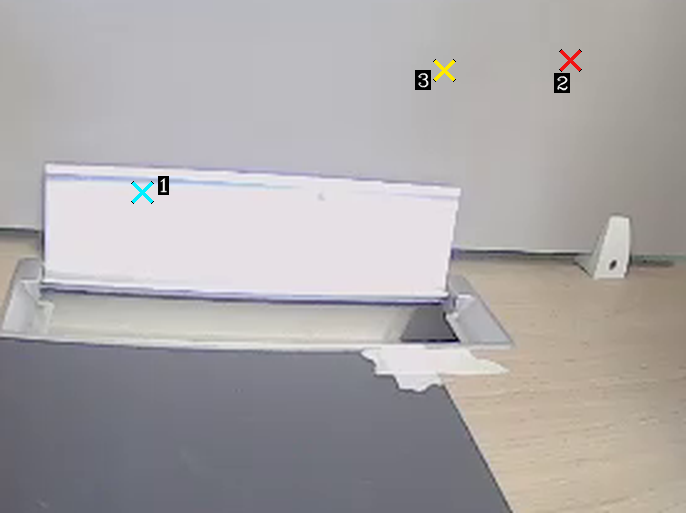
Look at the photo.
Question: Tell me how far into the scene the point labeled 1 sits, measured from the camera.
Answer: 487 millimeters.

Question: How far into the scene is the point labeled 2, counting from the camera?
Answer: 528 millimeters.

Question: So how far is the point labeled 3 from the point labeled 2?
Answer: 119 millimeters.

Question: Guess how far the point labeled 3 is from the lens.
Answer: 510 millimeters.

